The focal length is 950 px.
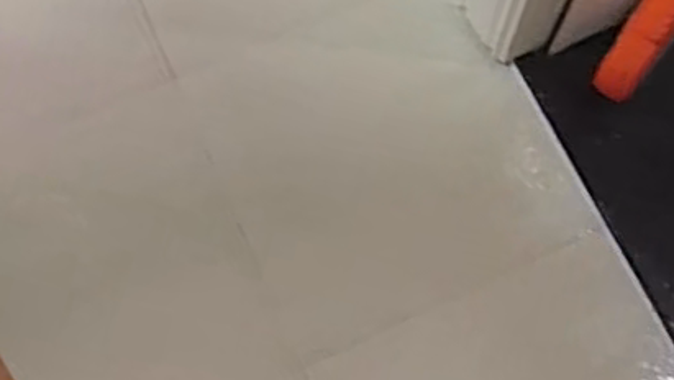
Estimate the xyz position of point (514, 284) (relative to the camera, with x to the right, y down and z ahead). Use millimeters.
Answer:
(161, 86, 863)

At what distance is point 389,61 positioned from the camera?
0.94m

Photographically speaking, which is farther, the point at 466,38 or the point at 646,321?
the point at 466,38

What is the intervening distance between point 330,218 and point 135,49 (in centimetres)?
25.8

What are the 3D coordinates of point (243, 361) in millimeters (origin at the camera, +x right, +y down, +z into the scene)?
(-80, 148, 839)

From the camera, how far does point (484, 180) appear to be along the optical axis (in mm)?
903

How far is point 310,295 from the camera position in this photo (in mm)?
873

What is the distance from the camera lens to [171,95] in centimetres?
94.1

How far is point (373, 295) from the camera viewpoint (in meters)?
0.87

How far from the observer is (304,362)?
33.01 inches

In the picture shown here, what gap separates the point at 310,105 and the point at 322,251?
14.7 centimetres

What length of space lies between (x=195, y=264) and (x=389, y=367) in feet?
0.66

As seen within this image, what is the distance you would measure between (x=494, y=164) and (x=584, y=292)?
147mm

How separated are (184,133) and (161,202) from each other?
71 millimetres

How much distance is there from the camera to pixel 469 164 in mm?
908

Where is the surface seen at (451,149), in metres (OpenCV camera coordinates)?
(0.111, -0.039, 0.913)

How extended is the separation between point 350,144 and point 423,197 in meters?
0.09

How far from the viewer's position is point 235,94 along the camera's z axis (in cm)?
94.3

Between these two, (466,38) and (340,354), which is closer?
(340,354)

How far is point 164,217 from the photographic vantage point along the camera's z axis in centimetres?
90.9
